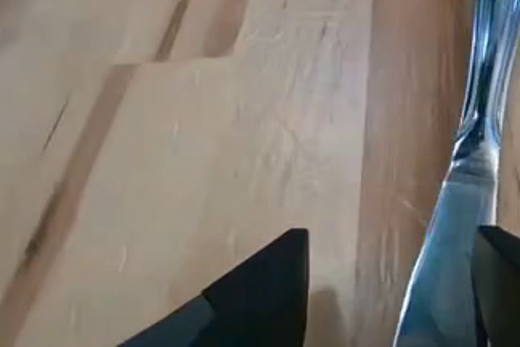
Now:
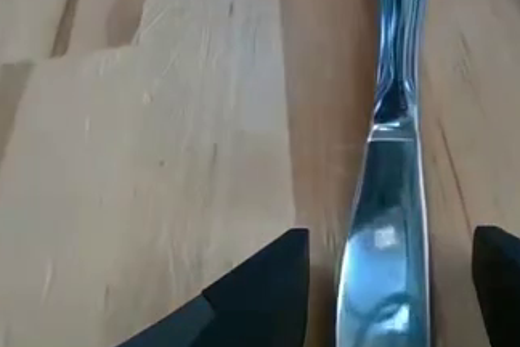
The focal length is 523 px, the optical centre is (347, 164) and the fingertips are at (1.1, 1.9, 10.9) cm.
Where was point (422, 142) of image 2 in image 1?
[499, 188]
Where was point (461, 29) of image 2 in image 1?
out of view
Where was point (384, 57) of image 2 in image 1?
[469, 96]
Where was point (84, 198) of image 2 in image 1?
[164, 194]
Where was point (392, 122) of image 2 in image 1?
[466, 163]
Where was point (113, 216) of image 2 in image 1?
[187, 212]
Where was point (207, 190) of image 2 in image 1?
[278, 200]
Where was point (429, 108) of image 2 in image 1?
[509, 154]
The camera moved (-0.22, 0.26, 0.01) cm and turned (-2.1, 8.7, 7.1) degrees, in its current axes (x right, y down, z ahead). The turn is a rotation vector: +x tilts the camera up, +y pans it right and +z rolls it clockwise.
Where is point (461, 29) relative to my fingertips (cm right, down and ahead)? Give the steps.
Match in image 1: out of view, so can't triangulate
Depth by eye ≈ 14.8 cm
Right of the camera = (x - centre x) × depth / focal length = (461 - 347) × 14.8 / 523 = 3.2 cm
Down from the camera = (y - centre y) × depth / focal length = (29 - 164) × 14.8 / 523 = -3.8 cm
From the fingertips = (right, down, depth) - fingertips = (3.2, -3.8, 14.8) - (1.1, 1.9, 10.9) = (2.1, -5.7, 3.9) cm
Between the fingers? no
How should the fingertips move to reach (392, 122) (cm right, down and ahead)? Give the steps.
Match in image 1: (466, 163)
Lens distortion: small, but the point shifts too little to triangulate reliably
Depth by eye ≈ 12.7 cm
Right of the camera = (x - centre x) × depth / focal length = (392 - 347) × 12.7 / 523 = 1.1 cm
Down from the camera = (y - centre y) × depth / focal length = (122 - 164) × 12.7 / 523 = -1.0 cm
From the fingertips = (right, down, depth) - fingertips = (1.1, -1.0, 12.7) - (1.1, 1.9, 10.9) = (0.0, -2.9, 1.8) cm
Between the fingers? no
